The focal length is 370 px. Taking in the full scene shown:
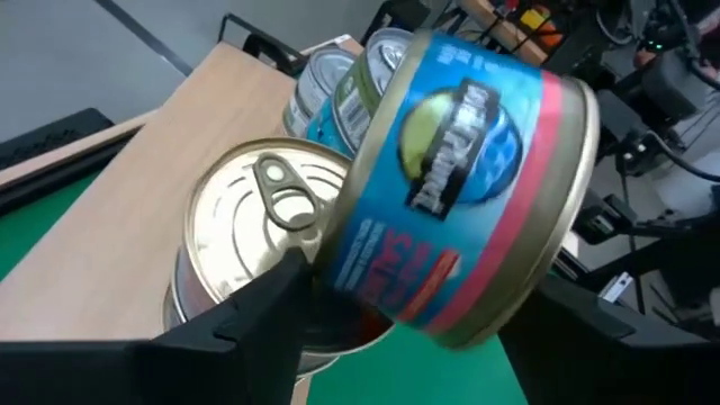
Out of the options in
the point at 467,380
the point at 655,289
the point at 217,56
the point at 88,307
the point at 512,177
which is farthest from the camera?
the point at 655,289

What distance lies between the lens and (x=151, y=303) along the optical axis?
243mm

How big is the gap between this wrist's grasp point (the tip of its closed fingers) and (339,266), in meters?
0.026

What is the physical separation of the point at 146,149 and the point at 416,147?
0.293 meters

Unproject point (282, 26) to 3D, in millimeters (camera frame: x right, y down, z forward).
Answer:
(-488, -1086, 2192)

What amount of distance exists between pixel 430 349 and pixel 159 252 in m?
0.378

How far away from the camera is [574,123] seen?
79mm

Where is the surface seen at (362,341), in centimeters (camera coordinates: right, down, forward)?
(0.0, 4.4, 11.9)

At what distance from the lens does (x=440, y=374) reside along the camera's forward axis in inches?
19.26

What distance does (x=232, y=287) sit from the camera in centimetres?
11.2

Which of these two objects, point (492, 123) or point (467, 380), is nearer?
point (492, 123)

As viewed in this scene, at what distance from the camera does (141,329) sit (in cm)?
23.2

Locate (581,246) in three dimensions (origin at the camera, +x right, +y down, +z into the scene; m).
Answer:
(0.518, 0.098, 0.861)

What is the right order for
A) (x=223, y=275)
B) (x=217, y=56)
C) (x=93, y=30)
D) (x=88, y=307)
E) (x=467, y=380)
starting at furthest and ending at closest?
1. (x=93, y=30)
2. (x=467, y=380)
3. (x=217, y=56)
4. (x=88, y=307)
5. (x=223, y=275)

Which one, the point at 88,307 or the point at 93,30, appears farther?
the point at 93,30

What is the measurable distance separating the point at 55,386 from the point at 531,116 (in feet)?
0.293

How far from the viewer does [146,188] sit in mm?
283

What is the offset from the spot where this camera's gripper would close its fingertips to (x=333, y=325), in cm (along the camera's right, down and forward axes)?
(-2.0, 2.0, 0.8)

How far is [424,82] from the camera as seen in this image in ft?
0.263

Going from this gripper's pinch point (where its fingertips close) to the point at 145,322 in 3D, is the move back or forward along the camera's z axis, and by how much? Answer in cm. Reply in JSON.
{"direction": "forward", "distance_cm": 12.6}

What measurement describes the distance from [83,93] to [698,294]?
3.698 meters

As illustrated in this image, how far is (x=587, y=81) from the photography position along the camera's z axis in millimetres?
420

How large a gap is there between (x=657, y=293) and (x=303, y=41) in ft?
10.042

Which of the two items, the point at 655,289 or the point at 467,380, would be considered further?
the point at 655,289

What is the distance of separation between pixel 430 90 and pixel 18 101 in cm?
170.3

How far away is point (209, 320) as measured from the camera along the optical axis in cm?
6.5

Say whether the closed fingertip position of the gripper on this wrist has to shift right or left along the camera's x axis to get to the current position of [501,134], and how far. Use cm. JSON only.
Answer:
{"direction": "right", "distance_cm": 2.0}
